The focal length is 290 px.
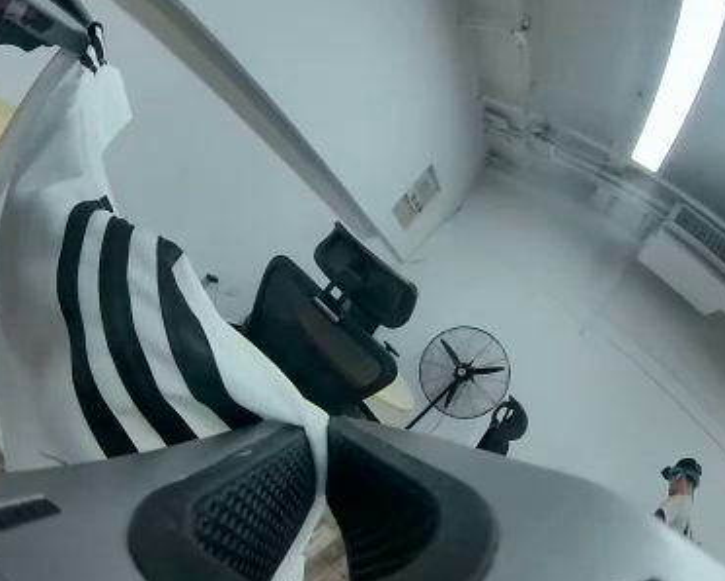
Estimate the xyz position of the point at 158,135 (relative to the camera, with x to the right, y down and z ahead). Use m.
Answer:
(-0.970, -0.749, 1.116)

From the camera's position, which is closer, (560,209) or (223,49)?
(223,49)

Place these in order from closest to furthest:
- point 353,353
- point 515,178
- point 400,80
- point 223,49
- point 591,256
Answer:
point 353,353, point 223,49, point 400,80, point 591,256, point 515,178

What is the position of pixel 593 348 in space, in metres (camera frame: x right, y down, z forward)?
(2.175, 0.554, 2.439)

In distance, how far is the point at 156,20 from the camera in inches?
30.46

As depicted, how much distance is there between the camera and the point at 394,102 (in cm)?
178.8

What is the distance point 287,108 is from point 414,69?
3.246 feet

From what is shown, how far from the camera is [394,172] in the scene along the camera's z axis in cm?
225.3

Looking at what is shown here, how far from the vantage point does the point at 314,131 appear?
155.1cm

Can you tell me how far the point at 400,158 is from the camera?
7.201 feet

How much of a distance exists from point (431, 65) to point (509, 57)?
67.4 cm

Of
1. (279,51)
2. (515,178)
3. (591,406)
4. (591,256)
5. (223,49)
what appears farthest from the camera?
(515,178)

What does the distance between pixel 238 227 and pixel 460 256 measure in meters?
2.315

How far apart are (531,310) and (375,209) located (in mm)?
1816

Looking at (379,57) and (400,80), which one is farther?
(400,80)

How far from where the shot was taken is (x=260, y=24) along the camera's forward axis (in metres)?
0.984

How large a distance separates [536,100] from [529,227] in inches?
49.95

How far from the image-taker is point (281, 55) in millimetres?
1144

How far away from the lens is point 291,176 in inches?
71.43

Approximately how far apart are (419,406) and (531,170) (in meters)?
2.729

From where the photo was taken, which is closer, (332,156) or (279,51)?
(279,51)

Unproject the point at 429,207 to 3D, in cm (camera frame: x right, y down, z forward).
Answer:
(69.9, -84.2, 294.8)

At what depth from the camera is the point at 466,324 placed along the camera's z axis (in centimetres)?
295.3
